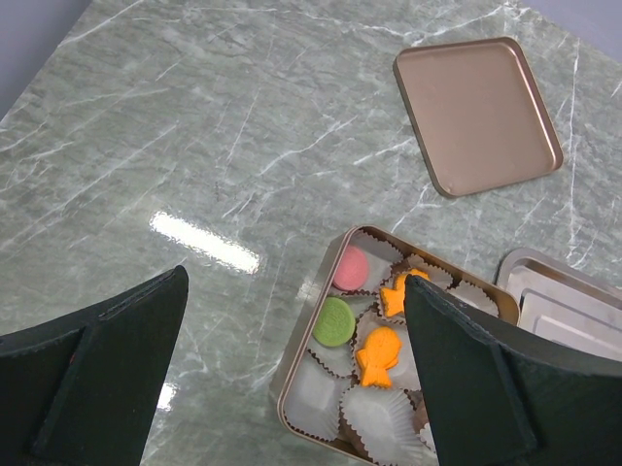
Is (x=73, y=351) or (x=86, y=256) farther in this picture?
(x=86, y=256)

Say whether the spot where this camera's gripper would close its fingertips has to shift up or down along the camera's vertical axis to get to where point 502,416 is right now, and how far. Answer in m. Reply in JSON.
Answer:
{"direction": "down", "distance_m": 0.017}

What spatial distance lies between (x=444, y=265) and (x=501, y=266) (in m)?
0.11

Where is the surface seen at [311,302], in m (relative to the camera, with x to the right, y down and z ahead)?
(0.002, 0.060, 0.342)

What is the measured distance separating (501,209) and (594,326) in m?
0.17

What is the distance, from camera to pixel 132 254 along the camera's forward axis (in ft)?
1.11

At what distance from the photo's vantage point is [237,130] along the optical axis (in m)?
0.39

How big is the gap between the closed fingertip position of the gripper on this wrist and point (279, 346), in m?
0.22

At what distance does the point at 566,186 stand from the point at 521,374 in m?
0.50

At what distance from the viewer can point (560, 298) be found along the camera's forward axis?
43.4 cm

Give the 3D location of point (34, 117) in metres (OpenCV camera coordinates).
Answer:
(-0.251, -0.107, 0.343)

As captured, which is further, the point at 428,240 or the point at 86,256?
the point at 428,240

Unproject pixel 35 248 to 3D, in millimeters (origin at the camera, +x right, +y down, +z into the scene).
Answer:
(-235, 11, 323)

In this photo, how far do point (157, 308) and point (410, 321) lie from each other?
8.8 centimetres

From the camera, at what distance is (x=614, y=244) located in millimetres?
470

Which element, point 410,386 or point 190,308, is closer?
point 190,308

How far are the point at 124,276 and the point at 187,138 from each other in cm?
14.3

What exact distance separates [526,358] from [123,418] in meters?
0.10

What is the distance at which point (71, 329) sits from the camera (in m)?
0.08

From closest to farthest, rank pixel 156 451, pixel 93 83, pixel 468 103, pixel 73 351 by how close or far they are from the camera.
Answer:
1. pixel 73 351
2. pixel 156 451
3. pixel 93 83
4. pixel 468 103

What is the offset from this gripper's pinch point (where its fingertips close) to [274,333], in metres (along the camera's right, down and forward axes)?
(-0.027, 0.074, 0.206)

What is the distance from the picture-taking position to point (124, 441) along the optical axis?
0.10 m

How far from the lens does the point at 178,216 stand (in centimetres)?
35.5

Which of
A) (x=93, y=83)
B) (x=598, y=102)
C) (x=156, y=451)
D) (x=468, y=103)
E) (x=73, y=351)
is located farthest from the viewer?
(x=598, y=102)

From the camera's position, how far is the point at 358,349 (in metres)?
0.35

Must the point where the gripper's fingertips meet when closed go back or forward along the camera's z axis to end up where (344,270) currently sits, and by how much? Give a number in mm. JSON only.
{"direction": "forward", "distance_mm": 217}

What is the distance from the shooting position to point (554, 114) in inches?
19.25
